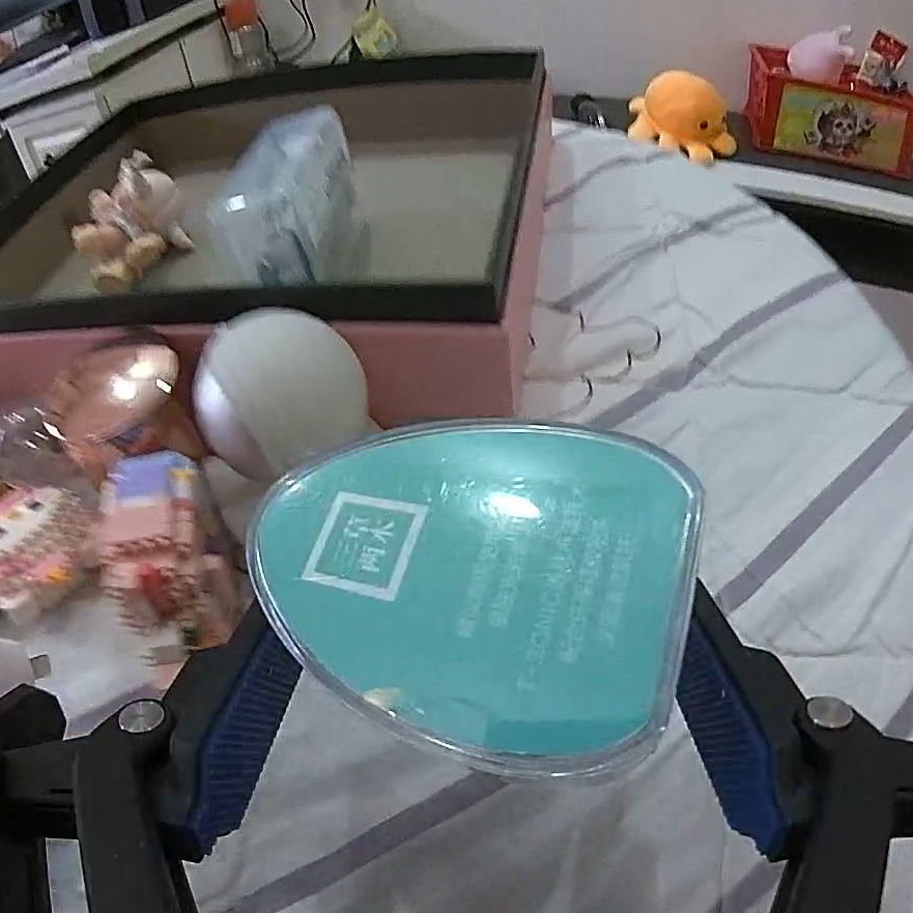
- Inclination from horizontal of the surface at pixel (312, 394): 49 degrees
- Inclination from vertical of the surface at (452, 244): 89 degrees
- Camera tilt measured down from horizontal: 50 degrees
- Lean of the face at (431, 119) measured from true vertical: 11 degrees
